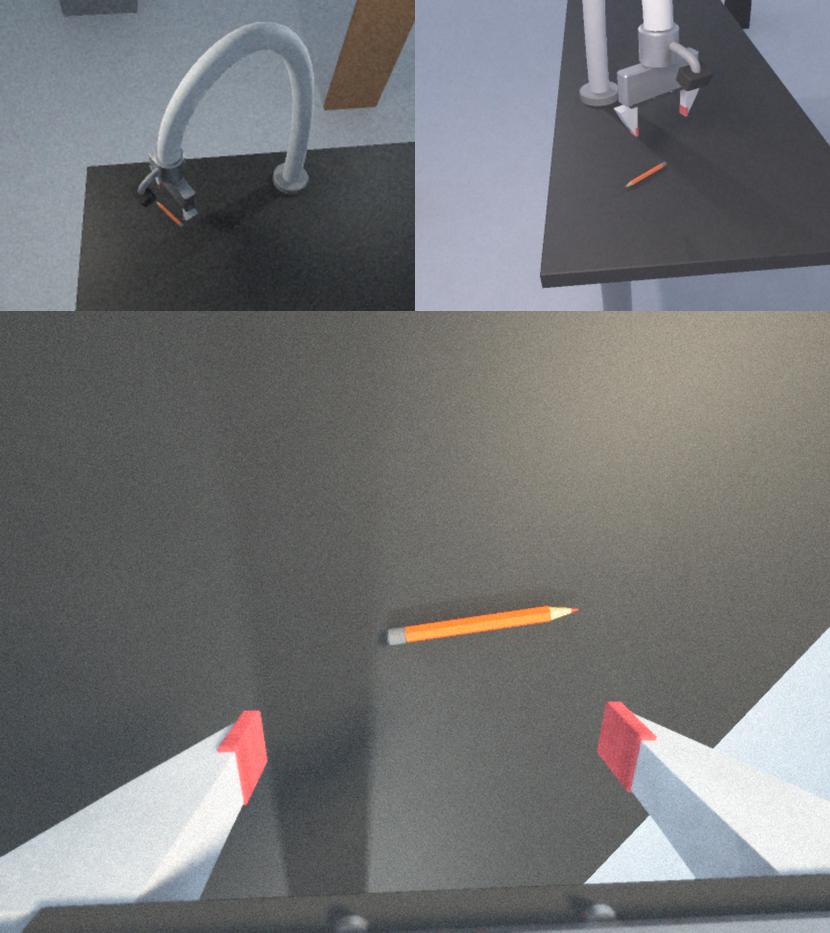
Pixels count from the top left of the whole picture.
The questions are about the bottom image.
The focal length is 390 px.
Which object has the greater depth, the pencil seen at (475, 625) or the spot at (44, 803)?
the spot at (44, 803)
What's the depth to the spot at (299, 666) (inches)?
8.3in
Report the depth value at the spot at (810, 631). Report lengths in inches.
8.4in
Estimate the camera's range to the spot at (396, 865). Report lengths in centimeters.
26.0cm
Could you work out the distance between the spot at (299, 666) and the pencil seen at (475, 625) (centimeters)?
9.5cm
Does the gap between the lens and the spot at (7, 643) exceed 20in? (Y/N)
N
